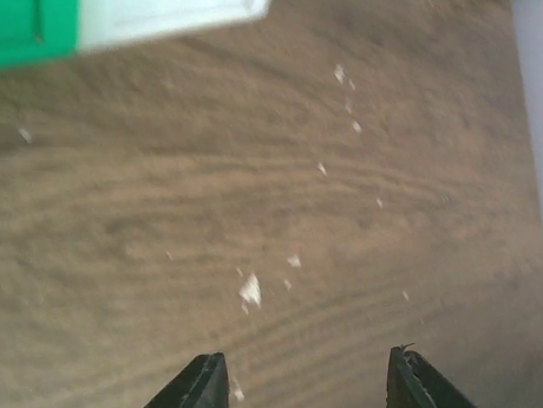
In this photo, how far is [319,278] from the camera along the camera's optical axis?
32.4cm

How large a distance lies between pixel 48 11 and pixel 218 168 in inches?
4.90

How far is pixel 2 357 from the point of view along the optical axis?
19.0 cm

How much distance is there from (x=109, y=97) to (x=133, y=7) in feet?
0.165

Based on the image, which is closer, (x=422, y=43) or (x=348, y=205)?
(x=348, y=205)

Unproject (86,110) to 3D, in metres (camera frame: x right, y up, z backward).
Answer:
(-0.088, 0.044, -0.227)

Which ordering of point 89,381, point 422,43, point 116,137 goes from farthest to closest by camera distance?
point 422,43 → point 116,137 → point 89,381

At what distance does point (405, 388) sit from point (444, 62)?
51.5 centimetres

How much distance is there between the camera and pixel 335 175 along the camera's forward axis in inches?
13.87

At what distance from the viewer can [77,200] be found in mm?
218

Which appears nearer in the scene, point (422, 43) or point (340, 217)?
point (340, 217)

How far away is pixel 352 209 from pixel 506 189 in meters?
0.359

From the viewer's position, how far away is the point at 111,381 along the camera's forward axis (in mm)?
217

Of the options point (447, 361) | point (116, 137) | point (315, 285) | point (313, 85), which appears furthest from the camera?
point (447, 361)

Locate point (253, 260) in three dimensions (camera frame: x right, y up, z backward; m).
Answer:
(-0.011, -0.035, -0.285)

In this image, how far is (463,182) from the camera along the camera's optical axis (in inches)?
20.18

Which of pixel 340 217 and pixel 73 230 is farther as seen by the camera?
pixel 340 217

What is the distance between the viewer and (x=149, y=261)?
0.238m

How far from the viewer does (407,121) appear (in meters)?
0.441

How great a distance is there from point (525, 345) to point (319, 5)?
0.508 meters

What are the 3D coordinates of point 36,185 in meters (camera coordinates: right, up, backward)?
(-0.102, 0.008, -0.207)

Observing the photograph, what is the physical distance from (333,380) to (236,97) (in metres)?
0.203

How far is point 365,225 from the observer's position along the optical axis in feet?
1.212
